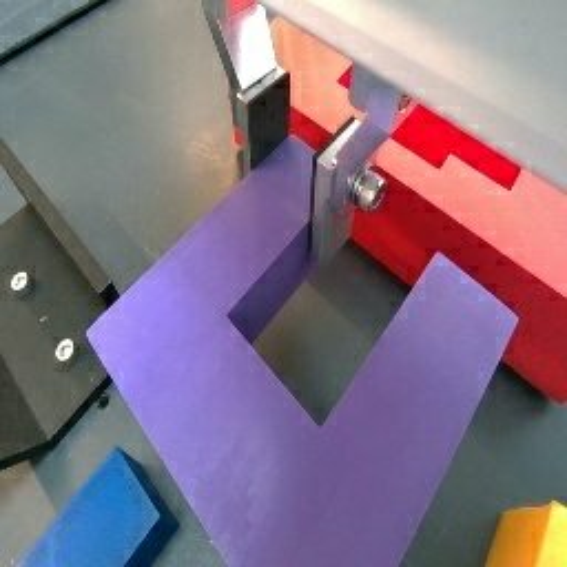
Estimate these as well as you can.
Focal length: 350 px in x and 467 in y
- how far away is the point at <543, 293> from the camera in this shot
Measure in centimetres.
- 14.7 centimetres
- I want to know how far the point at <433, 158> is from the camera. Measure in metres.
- 0.225 metres
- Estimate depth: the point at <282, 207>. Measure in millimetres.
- 140 millimetres
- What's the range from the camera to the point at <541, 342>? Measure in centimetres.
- 16.0 centimetres
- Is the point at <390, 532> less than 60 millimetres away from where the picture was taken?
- no
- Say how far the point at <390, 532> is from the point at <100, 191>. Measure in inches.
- 9.4 inches
